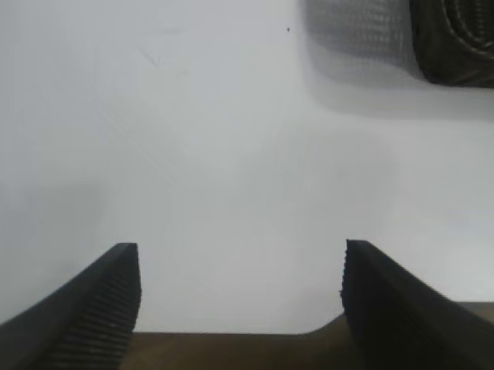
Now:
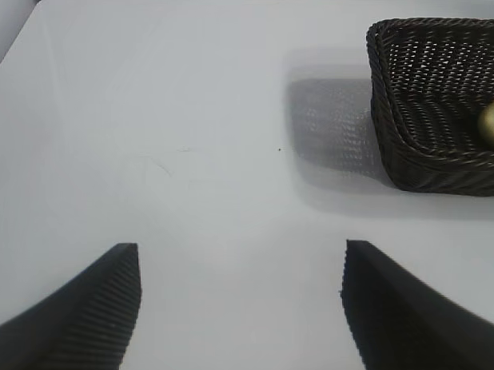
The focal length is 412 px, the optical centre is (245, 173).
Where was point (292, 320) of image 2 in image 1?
[296, 238]
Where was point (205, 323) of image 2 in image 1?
[202, 241]
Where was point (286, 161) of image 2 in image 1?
[296, 45]
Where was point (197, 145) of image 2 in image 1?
[186, 23]
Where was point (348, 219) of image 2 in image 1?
[366, 120]
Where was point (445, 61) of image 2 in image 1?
out of view
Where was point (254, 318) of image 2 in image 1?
[255, 236]
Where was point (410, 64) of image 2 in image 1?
out of view
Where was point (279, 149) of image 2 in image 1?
[287, 29]
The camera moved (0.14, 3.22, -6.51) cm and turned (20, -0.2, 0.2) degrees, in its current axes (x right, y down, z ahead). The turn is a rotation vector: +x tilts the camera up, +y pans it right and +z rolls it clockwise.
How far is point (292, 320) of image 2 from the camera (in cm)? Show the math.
Match in image 1: (296, 238)
Lens distortion: small
With the camera's turn undone = (296, 238) rotated by (-20, 0.2, -0.2) degrees = (305, 401)
Shift in y = 401 − 320 = 81 px
Pixels from centre = 401 − 173 = 228 px
Depth = (focal length × move down − pixels from centre × move ahead) ÷ shift = (412 × 3.22 − 228 × (-6.51)) ÷ 81 = (1326.64 − (-1484.28)) ÷ 81 = 2810.92 ÷ 81 = 34.7 cm
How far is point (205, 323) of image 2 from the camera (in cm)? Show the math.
Match in image 1: (202, 241)
Lens distortion: small
With the camera's turn undone = (202, 241) rotated by (-20, 0.2, -0.2) degrees = (198, 405)
Shift in y = 405 − 323 = 82 px
Pixels from centre = 405 − 173 = 232 px
Depth = (focal length × move down − pixels from centre × move ahead) ÷ shift = (412 × 3.22 − 232 × (-6.51)) ÷ 82 = (1326.64 − (-1510.32)) ÷ 82 = 2836.96 ÷ 82 = 34.6 cm
